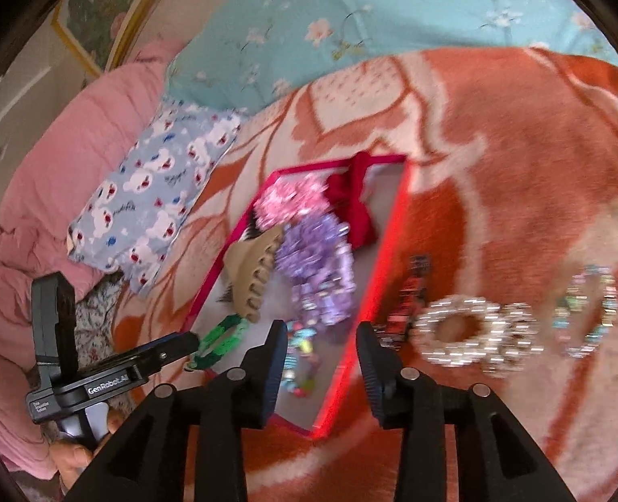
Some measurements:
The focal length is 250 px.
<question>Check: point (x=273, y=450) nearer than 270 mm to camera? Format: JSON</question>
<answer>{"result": true}</answer>
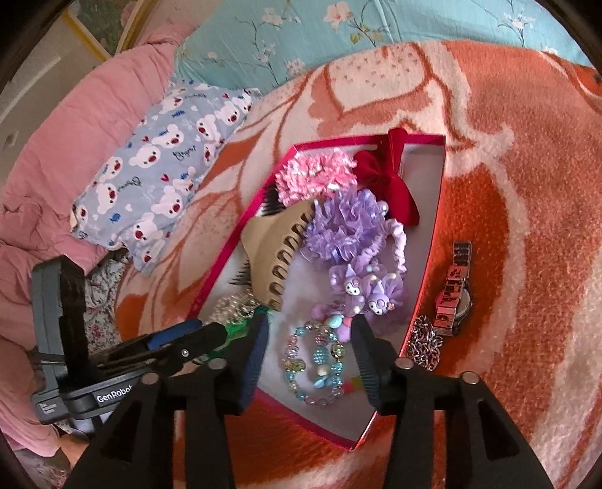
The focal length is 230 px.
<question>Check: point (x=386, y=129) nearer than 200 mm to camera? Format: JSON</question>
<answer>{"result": false}</answer>
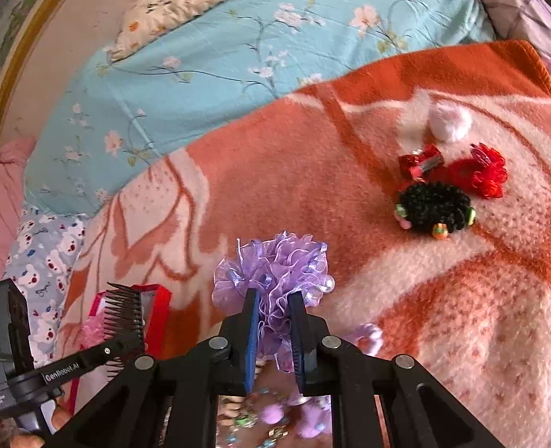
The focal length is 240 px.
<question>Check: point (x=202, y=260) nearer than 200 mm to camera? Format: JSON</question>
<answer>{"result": false}</answer>
